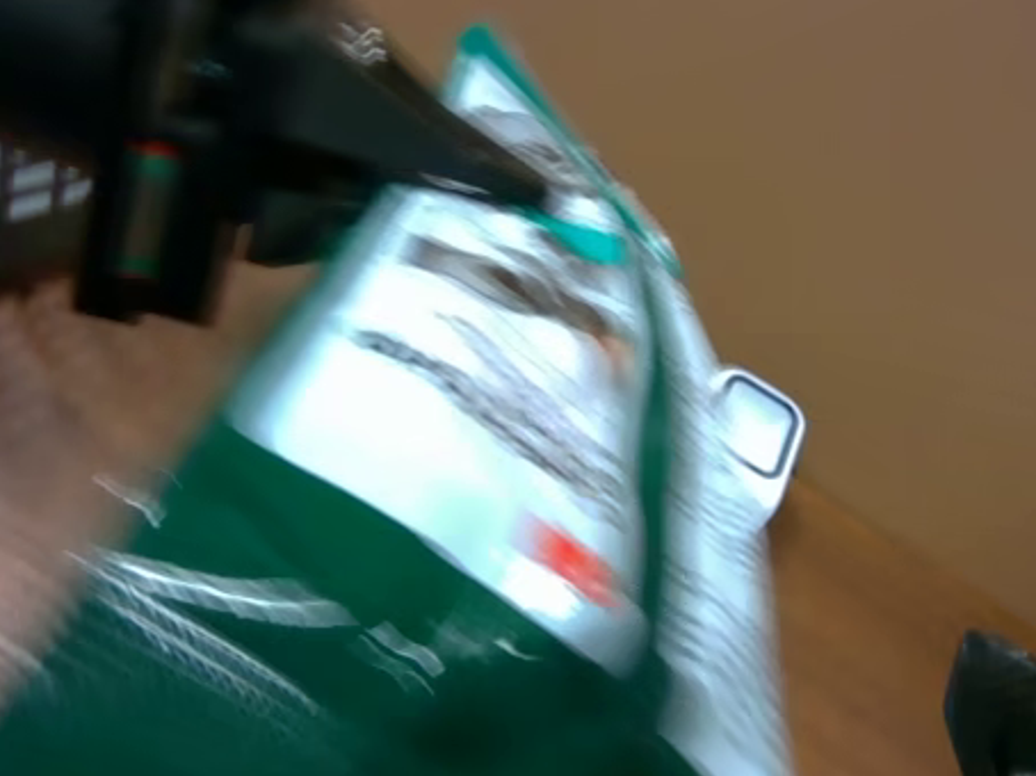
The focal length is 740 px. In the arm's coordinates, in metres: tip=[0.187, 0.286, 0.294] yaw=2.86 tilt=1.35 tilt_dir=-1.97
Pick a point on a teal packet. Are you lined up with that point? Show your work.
Teal packet: at (361, 633)
Spot straight below the gripper: (576, 680)
Offset right in the picture ≈ -0.029 m
Offset up in the picture ≈ -0.001 m
Picture right, in the arm's axes = (cos(yaw), sin(yaw)) = (cos(2.86), sin(2.86)) = (-0.961, 0.278)
Picture up, in the arm's axes = (-sin(yaw), cos(yaw)) = (-0.278, -0.961)
Move = offset right · picture right + offset up · picture up = -0.029 · (-0.961, 0.278) + (-0.001) · (-0.278, -0.961) = (0.028, -0.007) m
New position = tip + move = (0.187, 0.286) + (0.028, -0.007) = (0.215, 0.279) m
Length of the move = √(0.028² + (-0.007)²) = 0.029 m
Lined up (within 0.02 m)? 0.029 ≥ 0.02, so no
